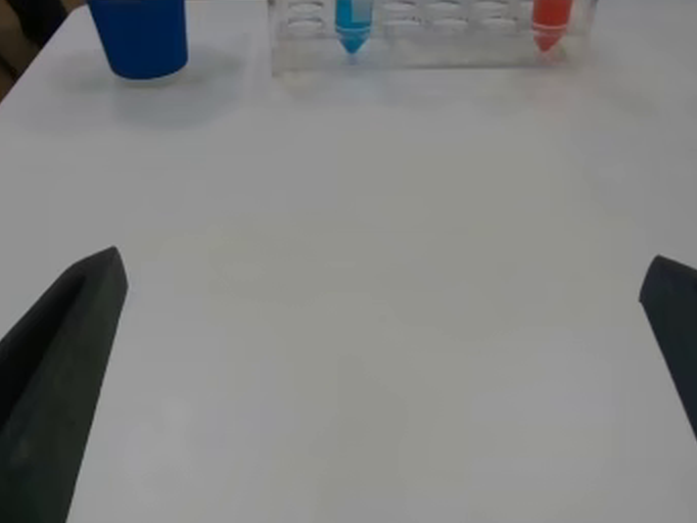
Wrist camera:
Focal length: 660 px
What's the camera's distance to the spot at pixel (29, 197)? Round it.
About 39 cm.
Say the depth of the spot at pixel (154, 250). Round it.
About 35 cm.
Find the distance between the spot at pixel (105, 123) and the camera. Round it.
About 46 cm.
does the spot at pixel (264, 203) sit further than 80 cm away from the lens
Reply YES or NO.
NO.
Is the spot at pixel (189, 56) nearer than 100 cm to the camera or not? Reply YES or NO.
YES.
